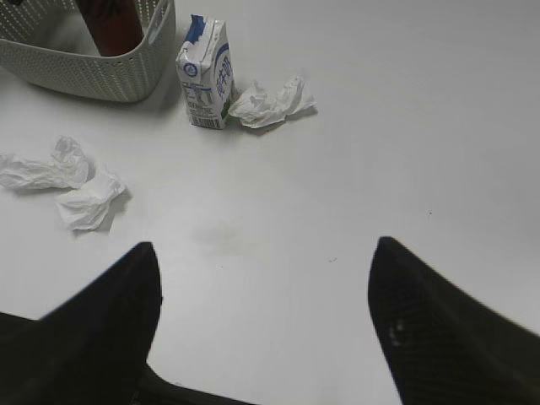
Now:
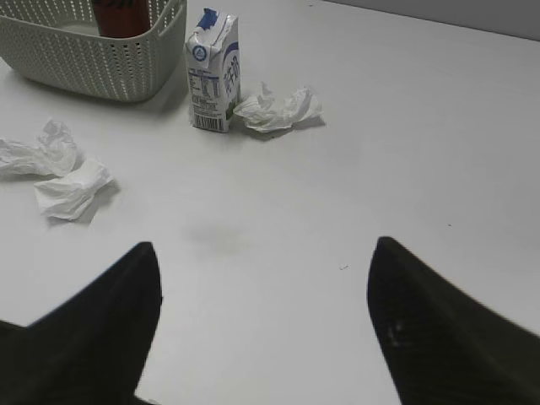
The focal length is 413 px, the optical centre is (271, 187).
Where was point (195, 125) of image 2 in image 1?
[193, 123]
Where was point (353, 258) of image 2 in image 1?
[342, 252]
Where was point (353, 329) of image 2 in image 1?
[340, 317]
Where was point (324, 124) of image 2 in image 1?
[317, 112]
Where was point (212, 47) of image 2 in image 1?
[201, 64]
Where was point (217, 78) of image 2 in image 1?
[209, 89]
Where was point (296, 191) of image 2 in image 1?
[291, 188]
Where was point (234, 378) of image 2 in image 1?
[241, 363]
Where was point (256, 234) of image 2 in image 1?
[255, 233]
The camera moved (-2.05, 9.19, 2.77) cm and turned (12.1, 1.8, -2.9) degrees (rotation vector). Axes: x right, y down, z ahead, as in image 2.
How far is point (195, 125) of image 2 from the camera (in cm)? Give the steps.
In image 1: (193, 123)
Lens distortion: small
Without the rotation = (193, 123) rotated by (-12.1, -1.8, 2.9) degrees = (182, 206)
Parallax in y = 206 − 125 = 81 px
Pixels from centre = 206 − 187 = 19 px
Depth = (focal length × move down − pixels from centre × move ahead) ÷ parallax = (413 × 9.19 − 19 × 2.77) ÷ 81 = (3795.47 − 52.63) ÷ 81 = 3742.84 ÷ 81 = 46.2 cm
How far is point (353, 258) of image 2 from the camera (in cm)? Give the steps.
In image 1: (342, 252)
Lens distortion: small
Without the rotation = (342, 252) rotated by (-12.1, -1.8, 2.9) degrees = (327, 349)
Parallax in y = 349 − 258 = 91 px
Pixels from centre = 349 − 187 = 162 px
Depth = (focal length × move down − pixels from centre × move ahead) ÷ parallax = (413 × 9.19 − 162 × 2.77) ÷ 91 = (3795.47 − 448.74) ÷ 91 = 3346.73 ÷ 91 = 36.8 cm
